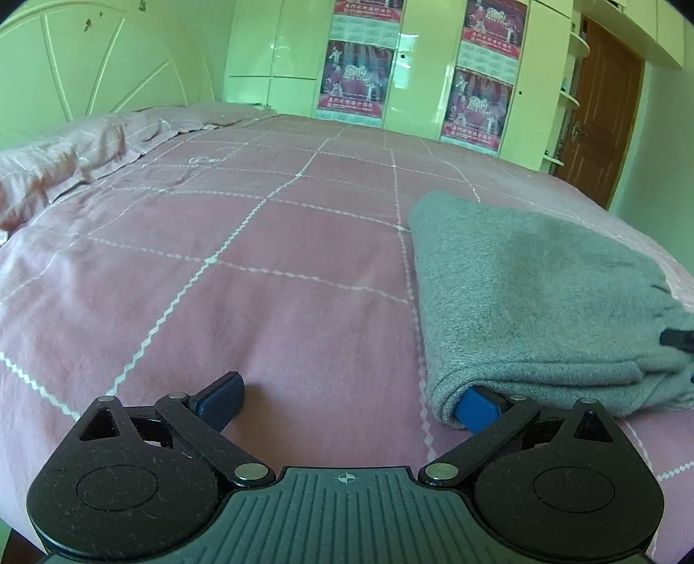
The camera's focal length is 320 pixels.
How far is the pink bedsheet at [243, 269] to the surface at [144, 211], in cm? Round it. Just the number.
18
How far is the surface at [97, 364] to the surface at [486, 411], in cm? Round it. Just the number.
18
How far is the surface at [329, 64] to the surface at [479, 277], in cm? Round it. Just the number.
191
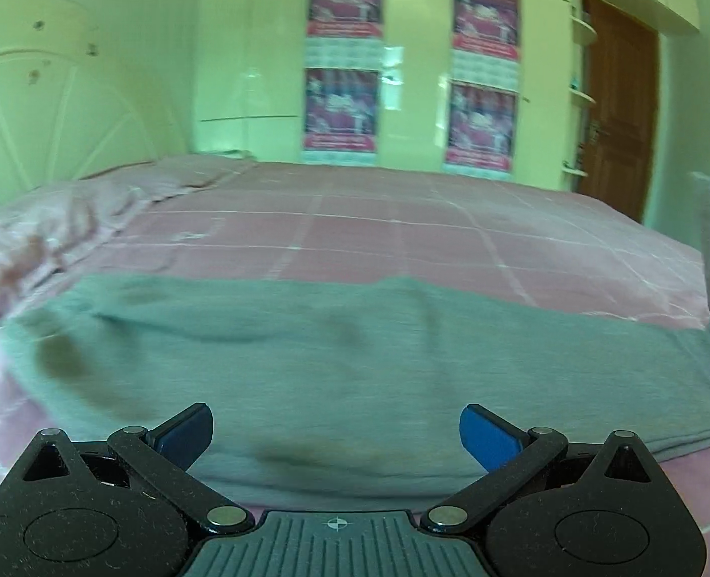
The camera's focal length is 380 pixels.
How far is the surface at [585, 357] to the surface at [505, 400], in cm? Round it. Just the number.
12
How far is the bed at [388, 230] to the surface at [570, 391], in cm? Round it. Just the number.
43
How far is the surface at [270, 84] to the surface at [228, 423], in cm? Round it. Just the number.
196
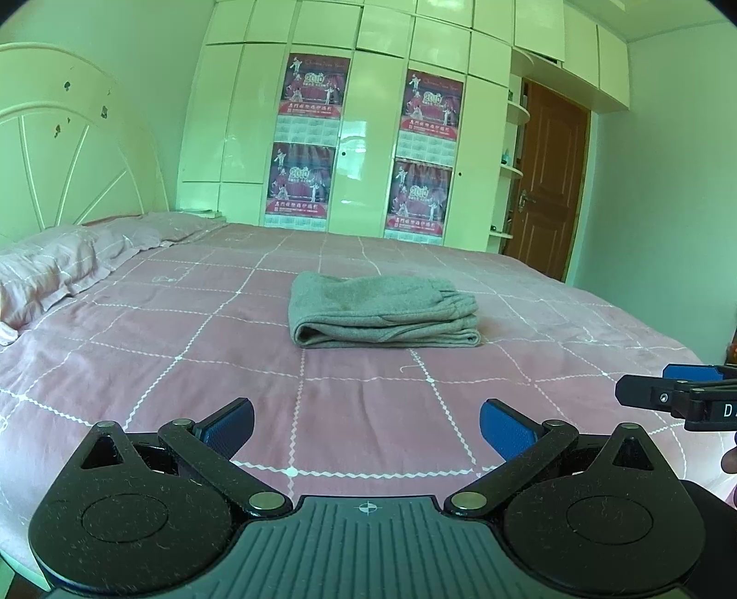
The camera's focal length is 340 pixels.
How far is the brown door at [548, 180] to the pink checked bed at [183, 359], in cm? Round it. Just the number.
312
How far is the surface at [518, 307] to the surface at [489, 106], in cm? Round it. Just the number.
186
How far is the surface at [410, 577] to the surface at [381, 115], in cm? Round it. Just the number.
224
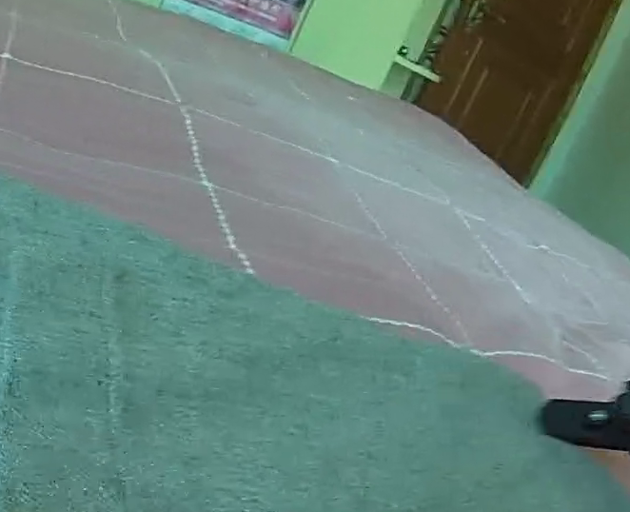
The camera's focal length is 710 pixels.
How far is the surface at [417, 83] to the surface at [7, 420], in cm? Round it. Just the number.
270
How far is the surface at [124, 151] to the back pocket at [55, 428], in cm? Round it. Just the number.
31
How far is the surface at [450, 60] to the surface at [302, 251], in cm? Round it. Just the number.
250
